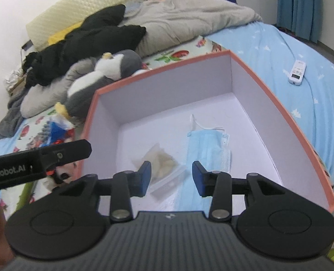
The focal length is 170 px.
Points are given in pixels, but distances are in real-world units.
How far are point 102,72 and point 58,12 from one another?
1650 mm

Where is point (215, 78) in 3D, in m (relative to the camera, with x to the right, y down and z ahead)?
(0.109, -0.128, 0.357)

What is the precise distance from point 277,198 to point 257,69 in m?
0.478

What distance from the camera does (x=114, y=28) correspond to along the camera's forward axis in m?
0.523

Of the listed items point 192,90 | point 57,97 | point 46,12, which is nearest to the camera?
point 192,90

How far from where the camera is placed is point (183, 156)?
1.076 feet

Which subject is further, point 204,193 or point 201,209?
point 201,209

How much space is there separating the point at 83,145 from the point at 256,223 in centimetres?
15.2

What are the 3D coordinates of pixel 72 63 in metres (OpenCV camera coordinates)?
(-0.405, -0.301, 0.595)

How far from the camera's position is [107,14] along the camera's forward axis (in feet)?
2.311

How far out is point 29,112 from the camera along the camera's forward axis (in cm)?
62.7

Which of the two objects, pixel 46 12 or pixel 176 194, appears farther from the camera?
pixel 46 12

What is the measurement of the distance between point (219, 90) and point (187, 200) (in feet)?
0.859

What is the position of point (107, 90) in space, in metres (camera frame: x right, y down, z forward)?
(-0.130, -0.096, 0.347)

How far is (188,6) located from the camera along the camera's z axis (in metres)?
0.784

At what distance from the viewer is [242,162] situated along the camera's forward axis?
11.12 inches

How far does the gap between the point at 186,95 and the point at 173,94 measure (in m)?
0.030

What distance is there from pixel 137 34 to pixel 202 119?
42.3cm

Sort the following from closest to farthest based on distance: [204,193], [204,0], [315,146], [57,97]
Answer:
[204,193]
[315,146]
[57,97]
[204,0]

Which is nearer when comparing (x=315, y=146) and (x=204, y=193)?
(x=204, y=193)

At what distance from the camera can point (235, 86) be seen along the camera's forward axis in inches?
13.79

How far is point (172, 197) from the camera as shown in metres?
0.284

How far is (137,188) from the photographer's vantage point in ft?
0.302
